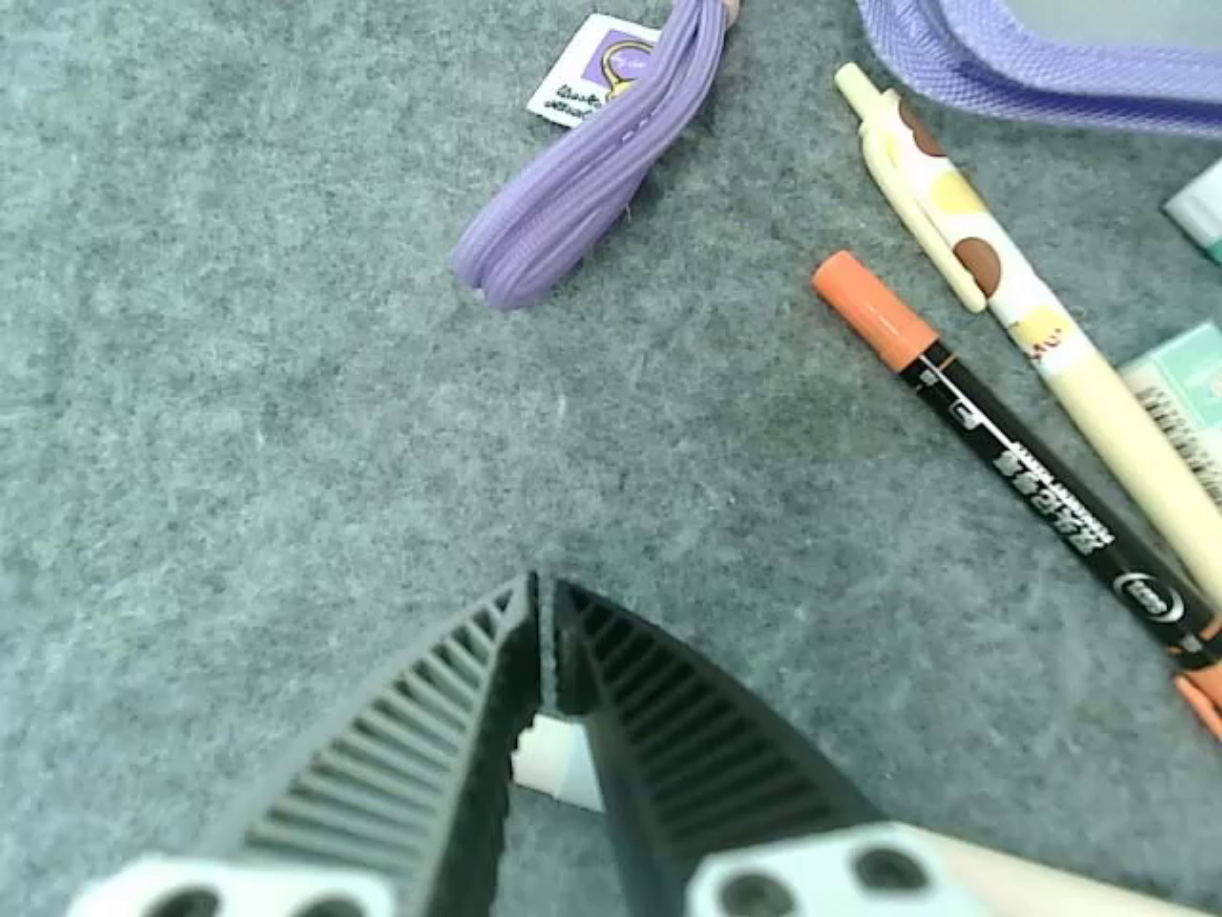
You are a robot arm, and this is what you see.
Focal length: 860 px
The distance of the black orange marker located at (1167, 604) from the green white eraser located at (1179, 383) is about 0.04 m.
